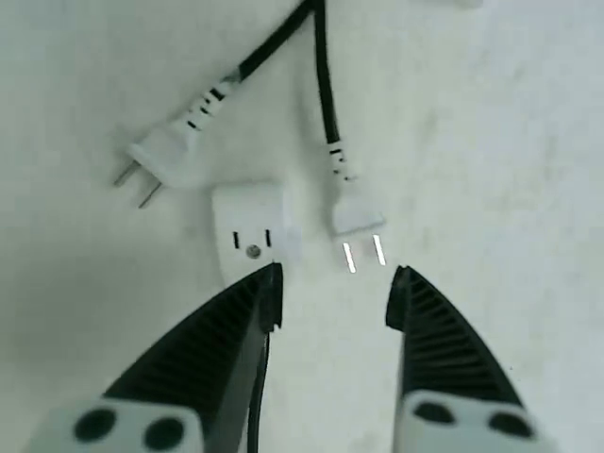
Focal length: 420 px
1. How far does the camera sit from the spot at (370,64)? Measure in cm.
It's 16.7 centimetres away.
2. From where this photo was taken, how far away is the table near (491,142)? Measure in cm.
I'd estimate 17.4 centimetres.
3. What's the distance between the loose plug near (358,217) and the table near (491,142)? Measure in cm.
Approximately 6.2 centimetres.
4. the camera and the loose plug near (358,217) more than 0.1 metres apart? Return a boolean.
True
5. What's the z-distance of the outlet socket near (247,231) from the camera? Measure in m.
The camera is 0.160 metres from the outlet socket near (247,231).
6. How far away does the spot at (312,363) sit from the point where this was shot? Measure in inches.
Maybe 7.4 inches.
